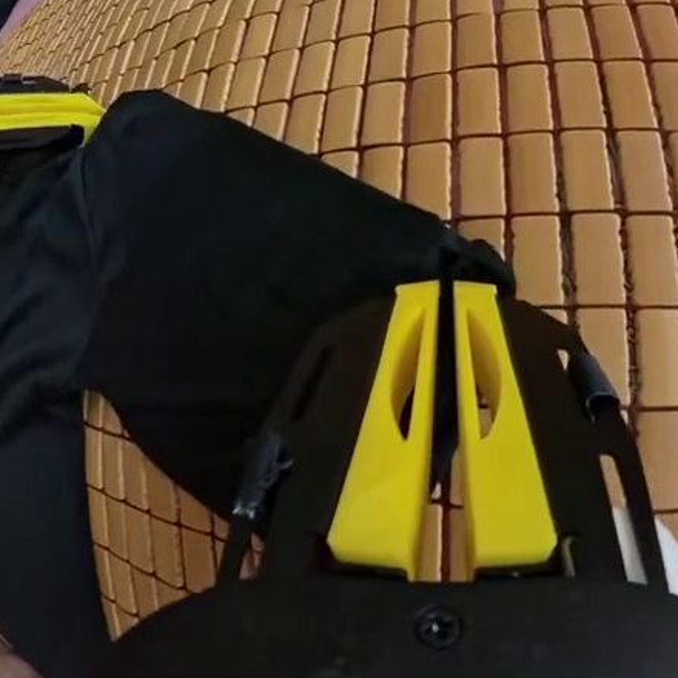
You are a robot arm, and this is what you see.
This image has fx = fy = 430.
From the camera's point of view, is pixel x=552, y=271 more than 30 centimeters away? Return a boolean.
False
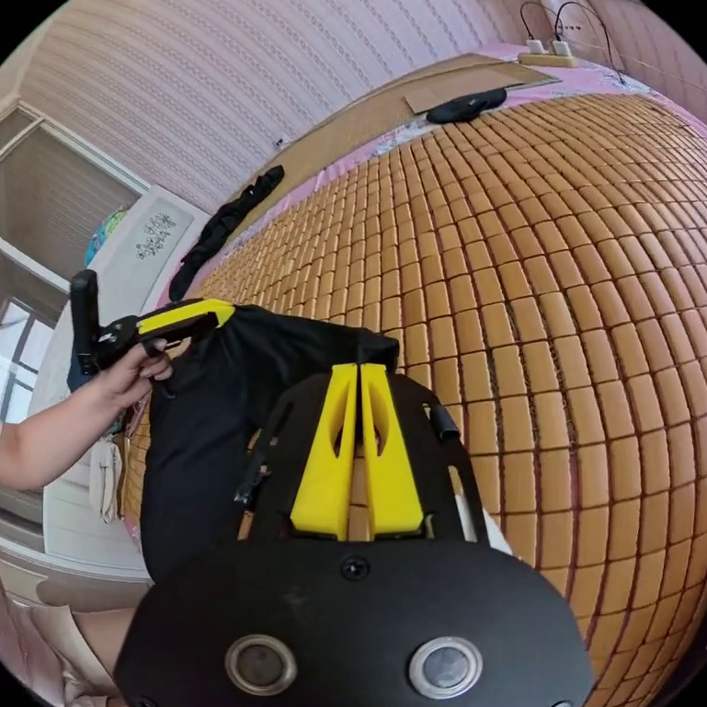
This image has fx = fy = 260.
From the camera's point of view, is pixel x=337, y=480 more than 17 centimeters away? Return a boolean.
False
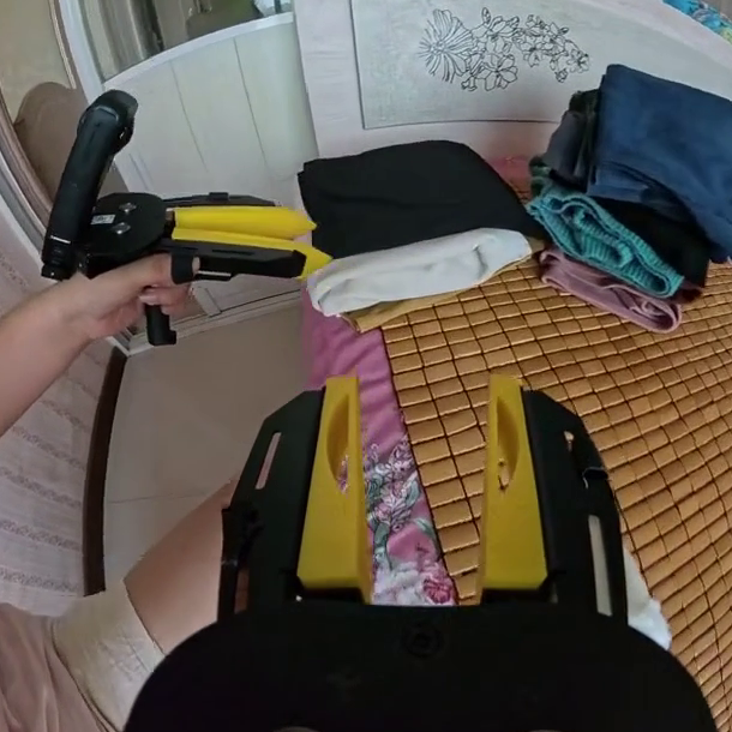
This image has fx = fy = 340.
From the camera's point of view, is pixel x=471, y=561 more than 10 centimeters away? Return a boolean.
True
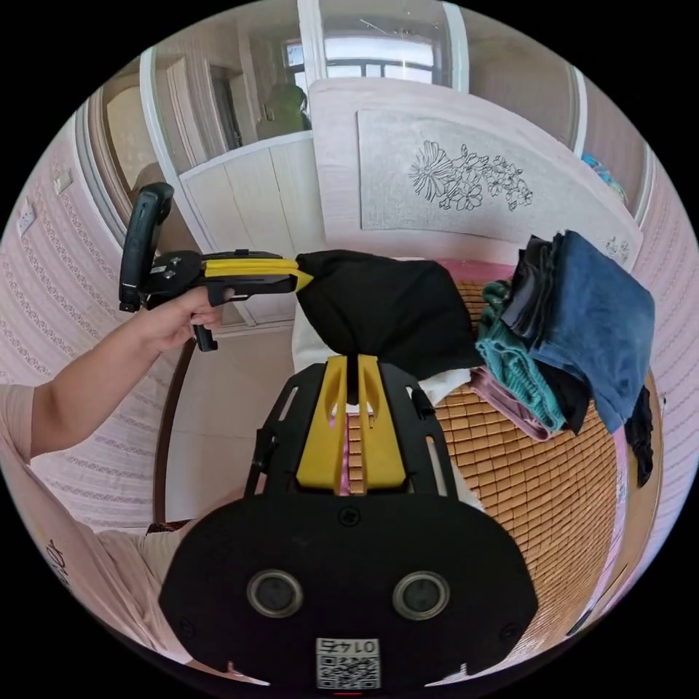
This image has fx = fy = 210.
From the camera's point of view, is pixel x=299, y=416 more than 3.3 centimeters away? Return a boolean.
True
